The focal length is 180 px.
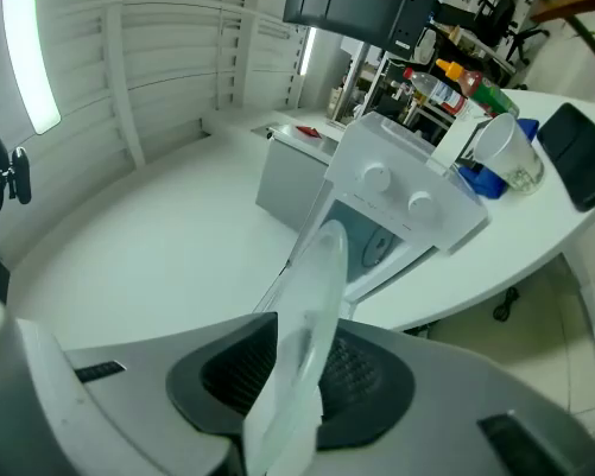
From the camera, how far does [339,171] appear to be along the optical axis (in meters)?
0.272

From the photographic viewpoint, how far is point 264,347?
0.315 ft

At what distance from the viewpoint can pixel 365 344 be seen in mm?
73

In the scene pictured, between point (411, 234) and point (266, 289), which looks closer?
point (411, 234)

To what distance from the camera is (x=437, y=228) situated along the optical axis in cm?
24.4

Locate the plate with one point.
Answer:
(304, 335)

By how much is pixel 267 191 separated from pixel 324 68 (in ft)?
10.443

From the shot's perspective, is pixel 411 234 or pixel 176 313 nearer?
pixel 411 234

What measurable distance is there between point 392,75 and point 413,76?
103.19 inches

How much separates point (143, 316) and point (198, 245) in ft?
1.802

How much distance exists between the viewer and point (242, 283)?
1.035m

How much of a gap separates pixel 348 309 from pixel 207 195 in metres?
1.365

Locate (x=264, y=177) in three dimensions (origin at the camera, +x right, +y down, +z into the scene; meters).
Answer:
(-0.217, -0.394, 1.124)

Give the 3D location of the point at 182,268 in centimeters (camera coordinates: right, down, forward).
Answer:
(-70.1, 19.7, 99.0)

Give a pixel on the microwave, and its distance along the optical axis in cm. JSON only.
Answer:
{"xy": [399, 192], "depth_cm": 24.2}

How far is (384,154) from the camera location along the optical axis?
21.6 cm

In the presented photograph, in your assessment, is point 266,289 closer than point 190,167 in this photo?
Yes

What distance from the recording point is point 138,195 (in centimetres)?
121.2

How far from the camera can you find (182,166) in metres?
1.525
